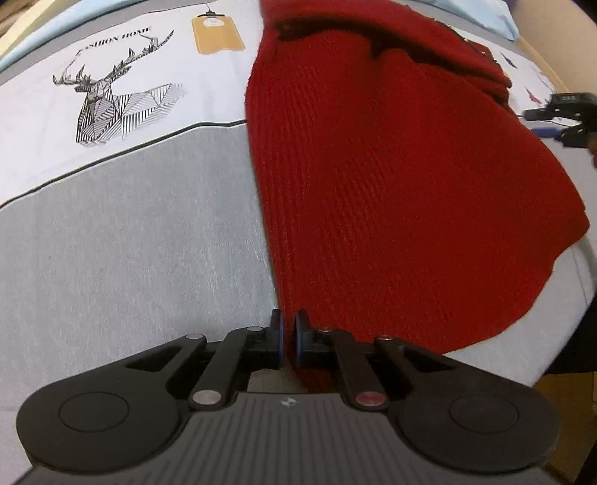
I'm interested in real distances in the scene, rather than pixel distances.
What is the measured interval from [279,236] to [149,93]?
0.674ft

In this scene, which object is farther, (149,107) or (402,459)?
(149,107)

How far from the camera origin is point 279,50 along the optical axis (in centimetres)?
24.9

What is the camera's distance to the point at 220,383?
0.07 metres

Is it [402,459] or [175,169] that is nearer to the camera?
[402,459]

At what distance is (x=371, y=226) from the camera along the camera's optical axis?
0.621 feet

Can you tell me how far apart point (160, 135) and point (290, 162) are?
11.7 centimetres

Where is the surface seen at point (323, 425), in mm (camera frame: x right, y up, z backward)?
(8, -38, -53)

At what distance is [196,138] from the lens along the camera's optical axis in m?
0.21

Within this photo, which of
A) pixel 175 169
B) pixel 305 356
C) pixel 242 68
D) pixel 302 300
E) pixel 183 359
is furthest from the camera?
pixel 242 68

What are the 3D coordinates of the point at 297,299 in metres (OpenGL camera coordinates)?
(0.005, -0.029, -0.165)

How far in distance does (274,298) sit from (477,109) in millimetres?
336

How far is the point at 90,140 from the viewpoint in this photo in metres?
0.20

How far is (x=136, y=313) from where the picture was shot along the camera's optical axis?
16.3cm

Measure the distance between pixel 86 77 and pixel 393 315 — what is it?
41.2 cm

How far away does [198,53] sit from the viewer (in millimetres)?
251

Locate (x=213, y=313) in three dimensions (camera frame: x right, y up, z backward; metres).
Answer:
(-0.048, -0.040, -0.171)

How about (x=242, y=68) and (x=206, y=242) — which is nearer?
(x=206, y=242)

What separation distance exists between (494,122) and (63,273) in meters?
0.48

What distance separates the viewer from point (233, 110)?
0.23 m

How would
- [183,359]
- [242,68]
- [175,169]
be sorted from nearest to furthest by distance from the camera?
[183,359]
[175,169]
[242,68]

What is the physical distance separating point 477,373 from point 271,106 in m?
0.23

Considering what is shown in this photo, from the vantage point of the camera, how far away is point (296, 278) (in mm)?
170
